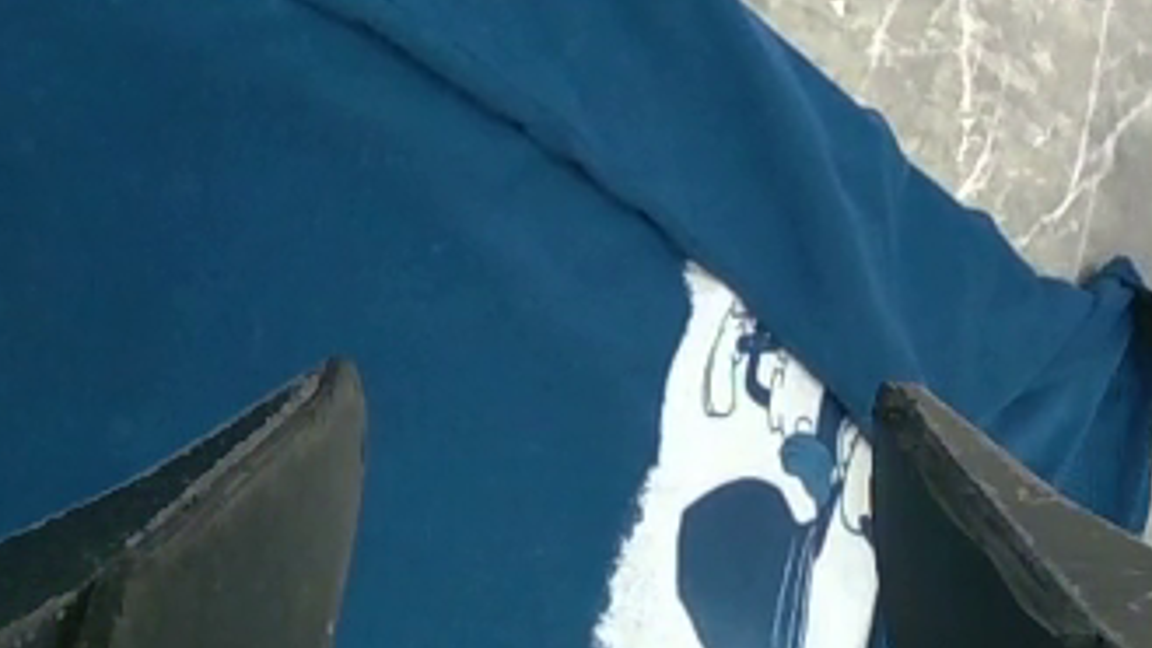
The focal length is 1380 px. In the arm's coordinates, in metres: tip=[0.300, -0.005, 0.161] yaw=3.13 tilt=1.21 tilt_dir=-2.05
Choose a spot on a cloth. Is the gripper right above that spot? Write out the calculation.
Cloth: pixel (78, 96)
Going straight down, the gripper lands at: (9, 390)
Error right in the image ≈ 0.008 m
Error up in the image ≈ 0.055 m
Image right, in the arm's axes = (cos(yaw), sin(yaw)) = (cos(3.13), sin(3.13)) = (-1.000, 0.012)
Image up, in the arm's axes = (-sin(yaw), cos(yaw)) = (-0.012, -1.000)
Move = error right × image right + error up × image up = 0.008 × (-1.000, 0.012) + 0.055 × (-0.012, -1.000) = (-0.009, -0.055) m
Target = tip + move = (0.300, -0.005) + (-0.009, -0.055) = (0.291, -0.060) m
Distance to move = √((-0.009)² + (-0.055)²) = 0.056 m
Lined up (within 0.02 m)? 0.056 ≥ 0.02, so no
